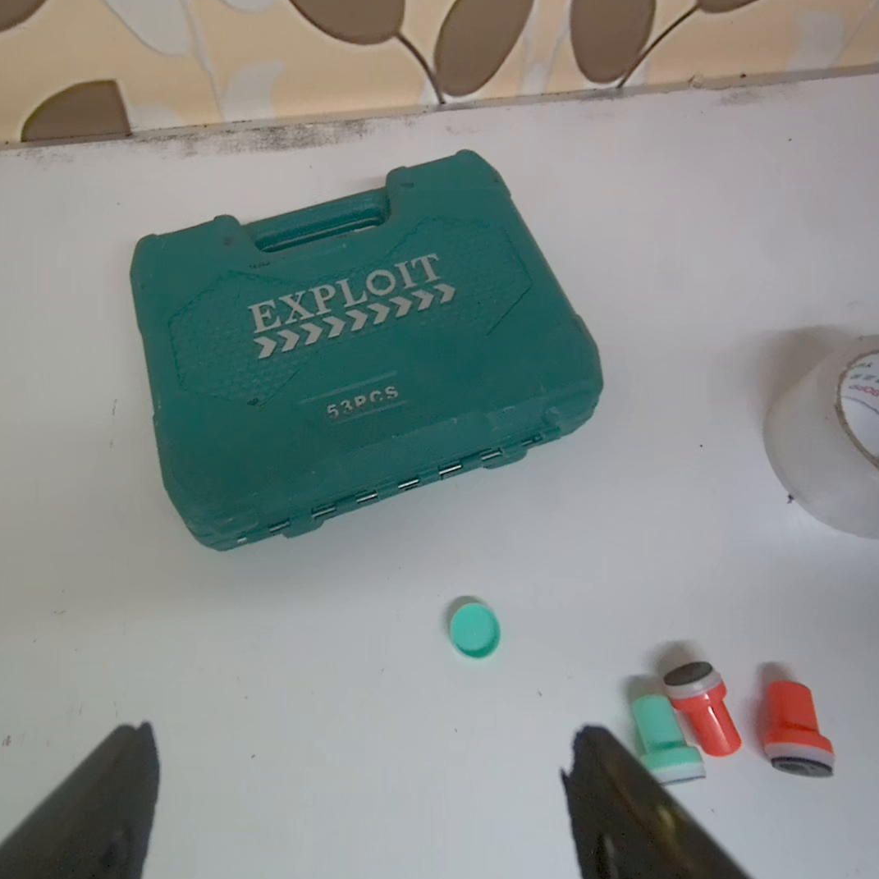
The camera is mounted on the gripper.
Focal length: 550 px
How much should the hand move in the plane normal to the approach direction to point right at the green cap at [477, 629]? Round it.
Go 6 centimetres to the right and 13 centimetres down.

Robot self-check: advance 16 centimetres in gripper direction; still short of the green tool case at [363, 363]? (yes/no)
yes

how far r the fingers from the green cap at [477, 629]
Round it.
21 centimetres away.

